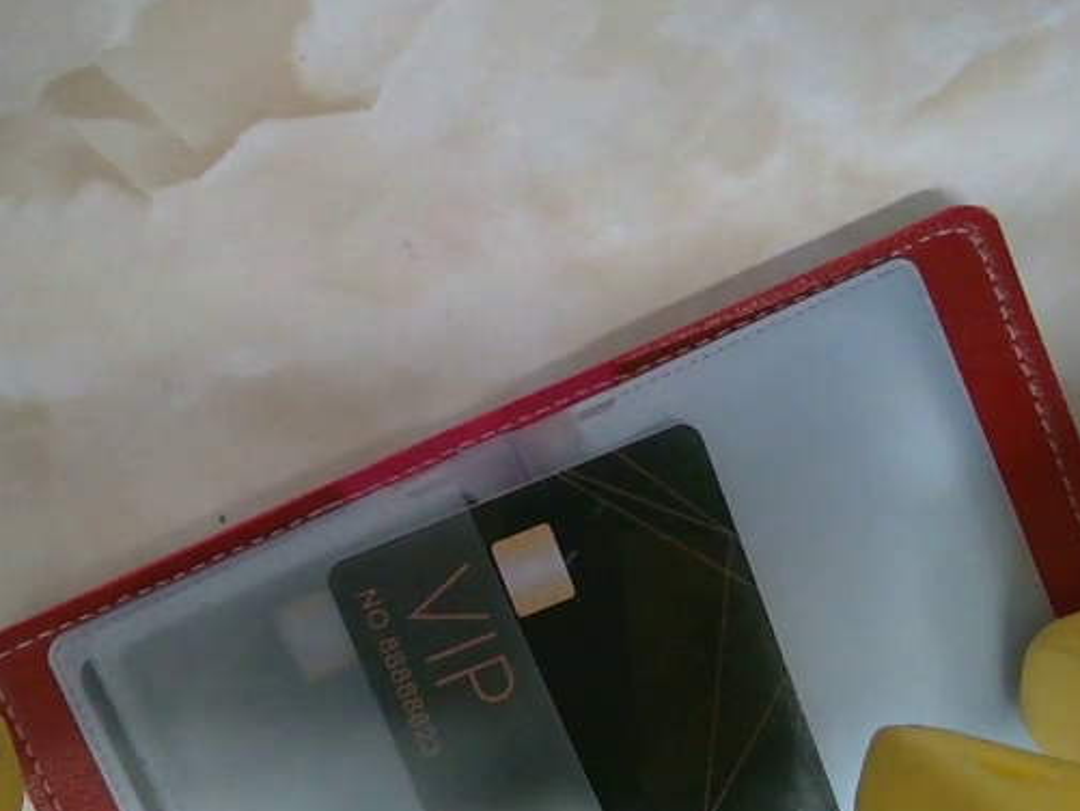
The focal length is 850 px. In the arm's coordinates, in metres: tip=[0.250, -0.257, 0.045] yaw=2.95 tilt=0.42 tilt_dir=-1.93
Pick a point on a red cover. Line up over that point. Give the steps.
Red cover: pixel (956, 246)
Spot straight below the gripper: (426, 693)
Error right in the picture ≈ 0.076 m
Error up in the picture ≈ 0.064 m
Picture right, in the arm's axes = (cos(yaw), sin(yaw)) = (cos(2.95), sin(2.95)) = (-0.982, 0.190)
Picture up, in the arm's axes = (-sin(yaw), cos(yaw)) = (-0.190, -0.982)
Move = error right · picture right + error up · picture up = 0.076 · (-0.982, 0.190) + 0.064 · (-0.190, -0.982) = (-0.087, -0.048) m
Target = tip + move = (0.250, -0.257) + (-0.087, -0.048) = (0.163, -0.305) m
Length of the move = √((-0.087)² + (-0.048)²) = 0.099 m
Lined up before the move (within 0.02 m)? 0.099 ≥ 0.02, so no
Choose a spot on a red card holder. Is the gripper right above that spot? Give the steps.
Red card holder: pixel (701, 372)
Spot straight below the gripper: (426, 693)
Error right in the picture ≈ 0.040 m
Error up in the picture ≈ 0.045 m
Picture right, in the arm's axes = (cos(yaw), sin(yaw)) = (cos(2.95), sin(2.95)) = (-0.982, 0.190)
Picture up, in the arm's axes = (-sin(yaw), cos(yaw)) = (-0.190, -0.982)
Move = error right · picture right + error up · picture up = 0.040 · (-0.982, 0.190) + 0.045 · (-0.190, -0.982) = (-0.048, -0.037) m
Target = tip + move = (0.250, -0.257) + (-0.048, -0.037) = (0.202, -0.294) m
Length of the move = √((-0.048)² + (-0.037)²) = 0.061 m
Lined up (within 0.02 m)? 0.061 ≥ 0.02, so no
